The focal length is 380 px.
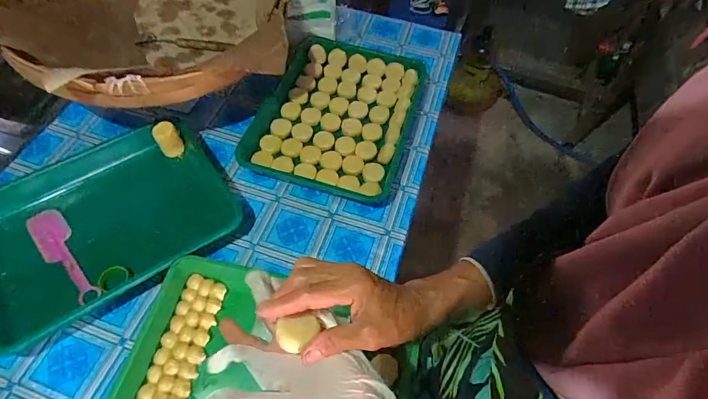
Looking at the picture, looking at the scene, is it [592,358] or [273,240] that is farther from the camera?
[273,240]

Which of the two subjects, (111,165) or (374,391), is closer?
(374,391)

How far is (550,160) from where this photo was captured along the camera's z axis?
5.490 feet

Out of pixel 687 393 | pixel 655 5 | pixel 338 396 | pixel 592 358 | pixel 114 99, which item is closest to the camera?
pixel 687 393

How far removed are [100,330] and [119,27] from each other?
21.70 inches

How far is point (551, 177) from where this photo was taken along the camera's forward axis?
162.9cm

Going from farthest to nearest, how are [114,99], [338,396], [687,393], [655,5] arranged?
[655,5] → [114,99] → [338,396] → [687,393]

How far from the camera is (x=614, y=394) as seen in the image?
0.19 metres

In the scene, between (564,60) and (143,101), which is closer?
(143,101)

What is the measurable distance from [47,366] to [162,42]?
0.53 metres

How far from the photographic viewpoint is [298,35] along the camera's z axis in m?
0.85

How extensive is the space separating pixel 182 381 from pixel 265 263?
0.625 ft

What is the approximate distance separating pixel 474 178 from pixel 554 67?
0.63m

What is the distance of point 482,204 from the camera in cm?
156.4

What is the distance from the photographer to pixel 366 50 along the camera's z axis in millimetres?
806

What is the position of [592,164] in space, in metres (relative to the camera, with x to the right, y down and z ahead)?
(1.025, -0.149, 1.646)

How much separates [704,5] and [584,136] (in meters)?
0.66

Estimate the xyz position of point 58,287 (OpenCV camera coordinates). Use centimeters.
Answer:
(-43.6, 12.9, 56.5)

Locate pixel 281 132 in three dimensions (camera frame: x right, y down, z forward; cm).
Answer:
(-13.7, -12.6, 72.0)

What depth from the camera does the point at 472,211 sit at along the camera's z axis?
155.7cm

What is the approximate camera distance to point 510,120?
171.8 cm

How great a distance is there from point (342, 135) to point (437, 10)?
1.22 meters

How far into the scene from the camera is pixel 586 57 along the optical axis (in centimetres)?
162.4
